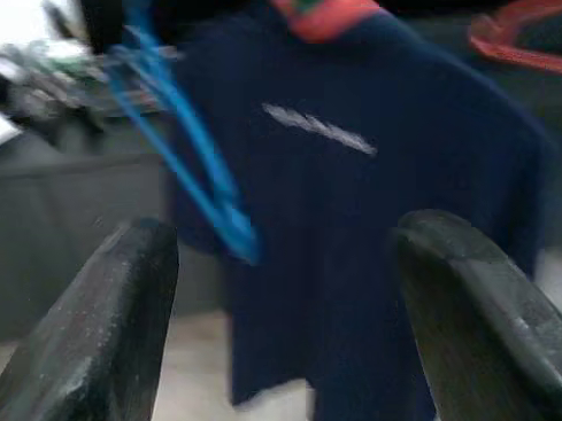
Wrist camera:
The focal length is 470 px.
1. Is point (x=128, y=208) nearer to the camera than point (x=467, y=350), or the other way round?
point (x=467, y=350)
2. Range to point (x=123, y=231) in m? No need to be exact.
0.09
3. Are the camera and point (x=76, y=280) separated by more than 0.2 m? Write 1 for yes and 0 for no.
0
